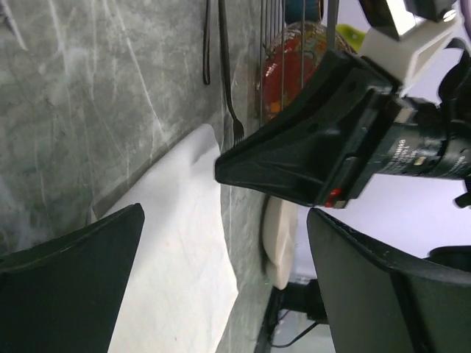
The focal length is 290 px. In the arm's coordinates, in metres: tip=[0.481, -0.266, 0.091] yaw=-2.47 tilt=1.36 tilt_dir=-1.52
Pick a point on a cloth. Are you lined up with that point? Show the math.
Cloth: pixel (180, 294)
Spot straight below the gripper: (113, 207)
Offset right in the picture ~ 0.086 m
Offset up in the picture ~ -0.081 m
Picture right, in the arm's axes = (cos(yaw), sin(yaw)) = (cos(-2.47), sin(-2.47)) = (-0.783, -0.622)
Picture up, in the arm's axes = (-sin(yaw), cos(yaw)) = (0.622, -0.783)
Move = offset right * picture right + offset up * picture up = 0.086 * (-0.783, -0.622) + (-0.081) * (0.622, -0.783) = (-0.118, 0.010) m
New position = tip + move = (0.481, -0.266) + (-0.118, 0.010) = (0.363, -0.256) m
Distance to move = sqrt((-0.118)**2 + 0.010**2) = 0.118 m
Lined up (within 0.02 m)? 0.118 >= 0.02, so no
